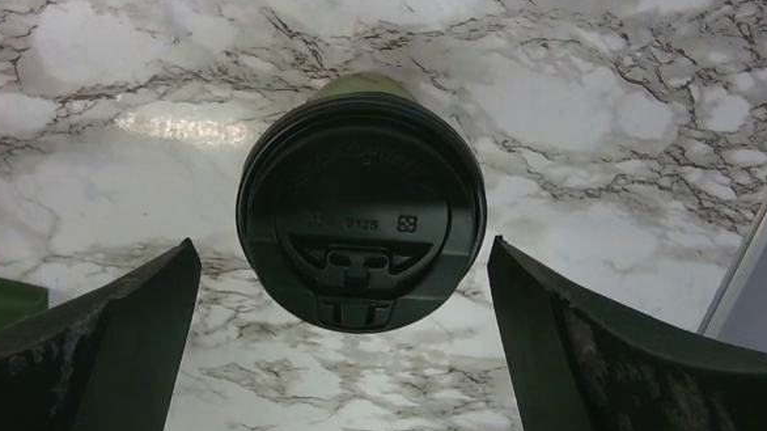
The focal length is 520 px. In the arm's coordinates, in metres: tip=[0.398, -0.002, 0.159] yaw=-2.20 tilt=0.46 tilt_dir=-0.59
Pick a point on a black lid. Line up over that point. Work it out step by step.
Black lid: pixel (361, 195)
Spot straight below the gripper: (346, 213)
Offset right in the image ≈ 0.005 m
Offset up in the image ≈ 0.006 m
Image right, in the arm's axes = (cos(yaw), sin(yaw)) = (cos(-2.20), sin(-2.20)) = (-0.589, -0.808)
Image up, in the arm's axes = (-sin(yaw), cos(yaw)) = (0.808, -0.589)
Move = offset right · image right + offset up · image up = 0.005 · (-0.589, -0.808) + 0.006 · (0.808, -0.589) = (0.002, -0.008) m
Goal = tip + move = (0.398, -0.002) + (0.002, -0.008) = (0.400, -0.010) m
Distance to move = √(0.002² + (-0.008)²) = 0.008 m
Already lined up (within 0.02 m)? 0.008 < 0.02, so yes
